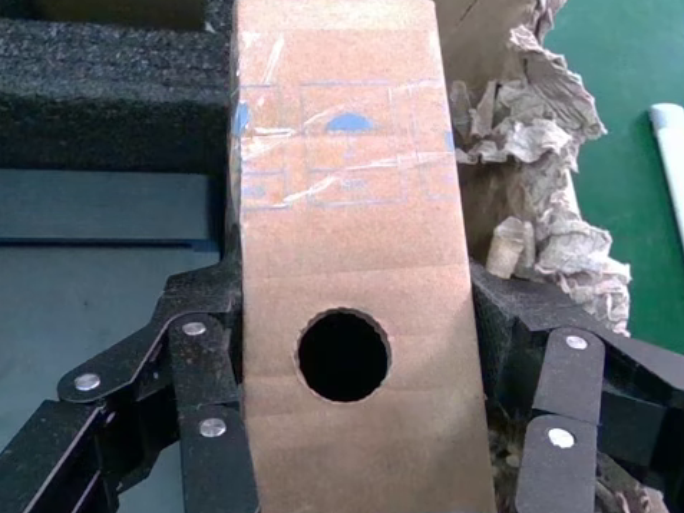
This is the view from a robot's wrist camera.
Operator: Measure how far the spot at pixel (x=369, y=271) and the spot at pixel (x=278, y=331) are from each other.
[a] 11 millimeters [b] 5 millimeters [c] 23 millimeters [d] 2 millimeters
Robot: c
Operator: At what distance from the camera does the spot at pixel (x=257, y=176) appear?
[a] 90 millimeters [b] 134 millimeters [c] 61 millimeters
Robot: b
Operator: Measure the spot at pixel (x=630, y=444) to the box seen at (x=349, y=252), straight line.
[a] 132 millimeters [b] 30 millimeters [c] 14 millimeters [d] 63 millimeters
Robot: d
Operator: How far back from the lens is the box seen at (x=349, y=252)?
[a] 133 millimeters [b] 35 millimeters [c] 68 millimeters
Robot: a
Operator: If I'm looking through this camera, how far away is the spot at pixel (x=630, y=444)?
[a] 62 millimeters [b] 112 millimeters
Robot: b
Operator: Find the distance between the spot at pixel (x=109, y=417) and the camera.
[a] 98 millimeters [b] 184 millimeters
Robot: a
